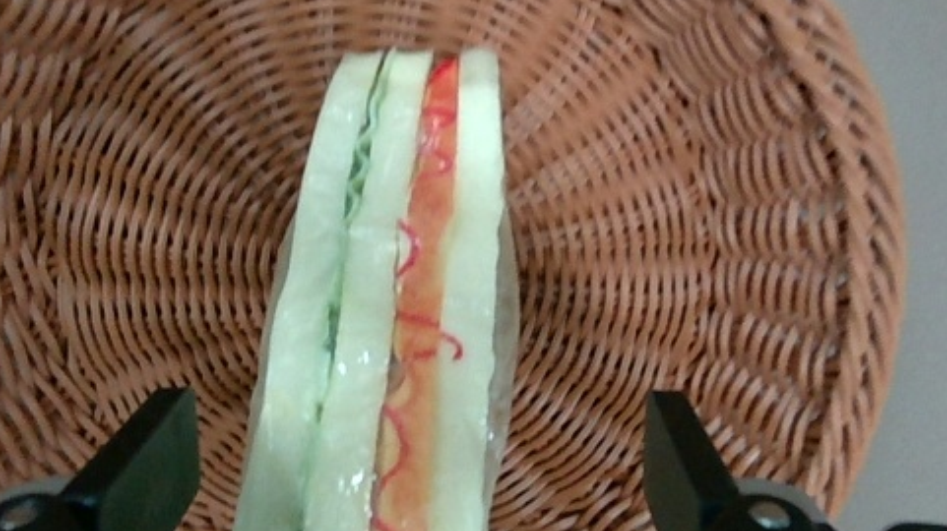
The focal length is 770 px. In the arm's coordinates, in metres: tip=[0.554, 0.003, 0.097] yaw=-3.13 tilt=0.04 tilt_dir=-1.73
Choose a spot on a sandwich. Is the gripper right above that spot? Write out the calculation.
Sandwich: at (382, 366)
Spot straight below the gripper: (427, 401)
Gap right in the picture ≈ -0.009 m
Gap up in the picture ≈ 0.008 m
Picture right, in the arm's axes = (cos(yaw), sin(yaw)) = (cos(-3.13), sin(-3.13)) = (-1.000, -0.012)
Picture up, in the arm's axes = (-sin(yaw), cos(yaw)) = (0.012, -1.000)
Move = gap right × picture right + gap up × picture up = -0.009 × (-1.000, -0.012) + 0.008 × (0.012, -1.000) = (0.009, -0.008) m
New position = tip + move = (0.554, 0.003) + (0.009, -0.008) = (0.563, -0.005) m
Length of the move = √(0.009² + (-0.008)²) = 0.012 m
Lined up (within 0.02 m)? 0.012 < 0.02, so yes
